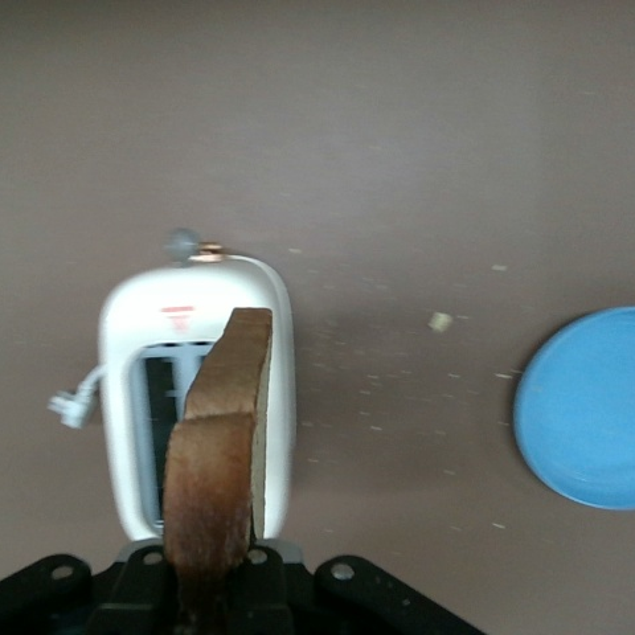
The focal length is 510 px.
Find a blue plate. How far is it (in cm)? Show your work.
Pixel: (592, 417)
Edge pixels: (592, 315), (592, 504)
Size in pixels = 504 − 315 = 189 px
True size ≈ 18.8 cm
Distance = focal length × true size / size in pixels = 510 × 18.8 / 189 = 50.7 cm
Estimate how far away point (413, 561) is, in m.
0.541
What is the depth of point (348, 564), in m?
0.110
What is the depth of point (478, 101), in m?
0.463
